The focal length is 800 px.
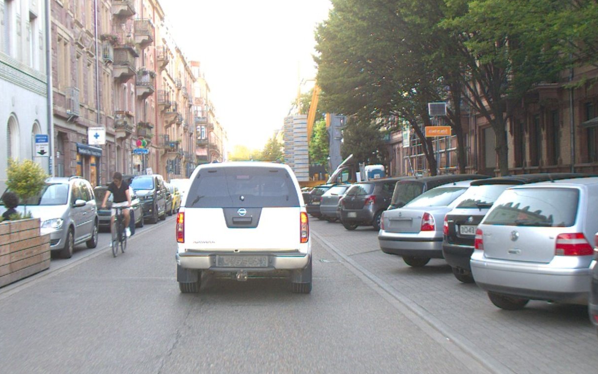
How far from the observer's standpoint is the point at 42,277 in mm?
12881

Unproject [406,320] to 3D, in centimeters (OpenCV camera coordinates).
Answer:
(117, 140, 885)

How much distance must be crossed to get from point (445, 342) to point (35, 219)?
26.4ft

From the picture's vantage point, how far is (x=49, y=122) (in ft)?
99.4

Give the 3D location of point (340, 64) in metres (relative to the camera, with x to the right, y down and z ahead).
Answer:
(1.78, -4.97, 33.97)

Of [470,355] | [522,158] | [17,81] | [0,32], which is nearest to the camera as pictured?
[470,355]

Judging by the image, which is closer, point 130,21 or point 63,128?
point 63,128

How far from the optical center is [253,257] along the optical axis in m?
10.0

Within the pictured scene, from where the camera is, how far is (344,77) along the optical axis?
33.9 metres

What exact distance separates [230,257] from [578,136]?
23366 millimetres

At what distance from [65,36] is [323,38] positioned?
10.8 metres

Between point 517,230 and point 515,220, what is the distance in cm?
14

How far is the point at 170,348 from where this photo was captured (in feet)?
23.8

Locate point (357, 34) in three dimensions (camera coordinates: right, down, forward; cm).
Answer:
(195, -485, 2675)

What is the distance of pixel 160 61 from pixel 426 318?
198ft

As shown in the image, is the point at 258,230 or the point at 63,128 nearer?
the point at 258,230

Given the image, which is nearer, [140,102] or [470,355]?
[470,355]

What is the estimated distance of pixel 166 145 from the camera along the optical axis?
66.9 meters

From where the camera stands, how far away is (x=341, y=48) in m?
32.8

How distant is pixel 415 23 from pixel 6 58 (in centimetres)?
1343

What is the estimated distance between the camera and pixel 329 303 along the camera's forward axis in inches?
401

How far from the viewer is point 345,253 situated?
17.9m

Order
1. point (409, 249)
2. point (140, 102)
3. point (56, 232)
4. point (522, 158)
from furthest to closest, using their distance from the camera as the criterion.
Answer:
point (140, 102) → point (522, 158) → point (56, 232) → point (409, 249)
